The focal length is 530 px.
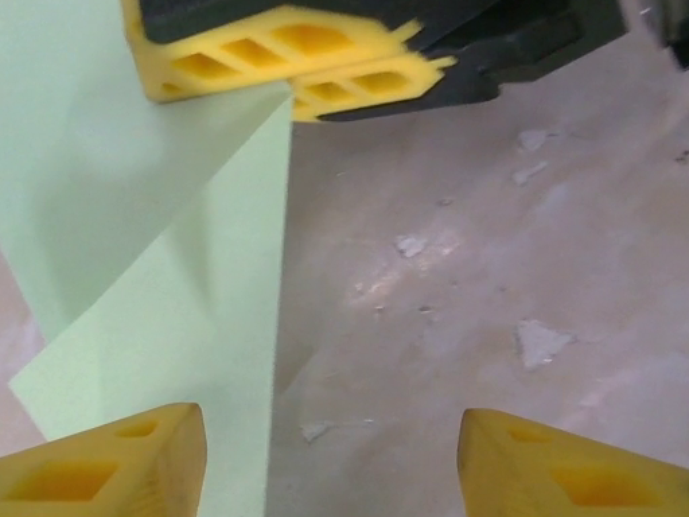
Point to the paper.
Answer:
(136, 222)

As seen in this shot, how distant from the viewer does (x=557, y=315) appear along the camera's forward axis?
0.145 metres

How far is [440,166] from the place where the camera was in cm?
15.1

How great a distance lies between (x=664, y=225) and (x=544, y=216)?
0.034m

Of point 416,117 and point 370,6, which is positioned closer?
point 370,6

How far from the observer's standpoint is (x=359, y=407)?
0.140 m

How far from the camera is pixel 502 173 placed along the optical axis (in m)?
0.151

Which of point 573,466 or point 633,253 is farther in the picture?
point 633,253

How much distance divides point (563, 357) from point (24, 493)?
12.6 centimetres

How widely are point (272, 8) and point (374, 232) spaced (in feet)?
0.290

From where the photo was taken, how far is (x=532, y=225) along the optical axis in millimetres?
149

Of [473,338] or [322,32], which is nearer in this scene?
[322,32]

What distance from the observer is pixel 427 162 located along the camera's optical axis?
0.151 meters

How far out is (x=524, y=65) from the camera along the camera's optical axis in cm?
7.9

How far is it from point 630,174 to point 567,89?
0.031 m

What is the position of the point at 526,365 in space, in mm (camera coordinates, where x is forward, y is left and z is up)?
(143, -48, -28)

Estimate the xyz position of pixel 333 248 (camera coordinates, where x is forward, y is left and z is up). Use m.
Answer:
(0.146, 0.003, 0.003)

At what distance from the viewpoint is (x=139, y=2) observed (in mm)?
72
